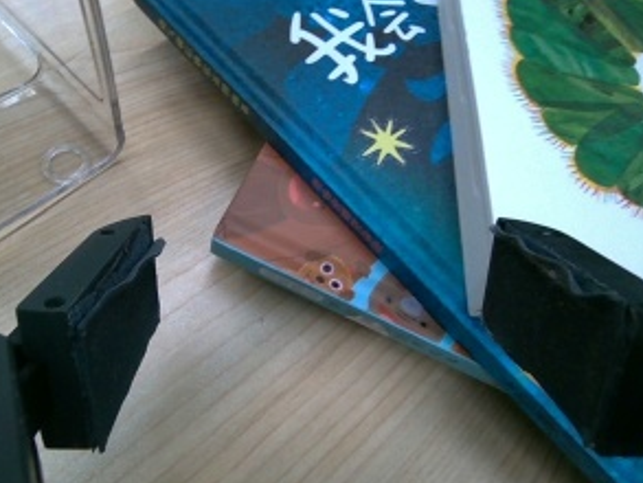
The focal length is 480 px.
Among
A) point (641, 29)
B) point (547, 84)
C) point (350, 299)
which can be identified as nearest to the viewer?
point (350, 299)

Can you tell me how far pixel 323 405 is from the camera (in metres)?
0.140

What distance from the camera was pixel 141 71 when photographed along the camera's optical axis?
0.174 m

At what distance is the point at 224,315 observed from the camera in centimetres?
14.4

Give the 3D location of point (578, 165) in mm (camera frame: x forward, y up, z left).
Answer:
(142, 21, -72)

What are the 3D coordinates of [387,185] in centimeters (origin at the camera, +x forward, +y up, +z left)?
(14.3, 1.7, -1.9)

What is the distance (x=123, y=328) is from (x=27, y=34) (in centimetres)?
15.1

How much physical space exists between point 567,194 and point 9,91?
0.181 m

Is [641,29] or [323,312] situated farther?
[641,29]

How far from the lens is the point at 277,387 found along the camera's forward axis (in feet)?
0.457

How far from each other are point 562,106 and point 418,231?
0.200 feet

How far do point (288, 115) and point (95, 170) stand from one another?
0.068 m

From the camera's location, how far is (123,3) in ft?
0.610

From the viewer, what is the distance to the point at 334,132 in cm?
14.7

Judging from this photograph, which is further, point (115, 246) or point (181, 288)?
point (181, 288)

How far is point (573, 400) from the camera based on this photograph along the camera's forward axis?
0.069 m

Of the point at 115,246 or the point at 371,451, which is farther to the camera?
the point at 371,451

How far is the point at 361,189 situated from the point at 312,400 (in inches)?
2.49

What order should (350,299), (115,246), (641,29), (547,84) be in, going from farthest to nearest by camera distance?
(641,29) → (547,84) → (350,299) → (115,246)

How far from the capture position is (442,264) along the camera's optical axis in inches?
5.39

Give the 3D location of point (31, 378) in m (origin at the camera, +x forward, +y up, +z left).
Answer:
(0.063, -0.019, 0.041)

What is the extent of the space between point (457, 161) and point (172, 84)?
0.107m

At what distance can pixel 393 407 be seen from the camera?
145 millimetres
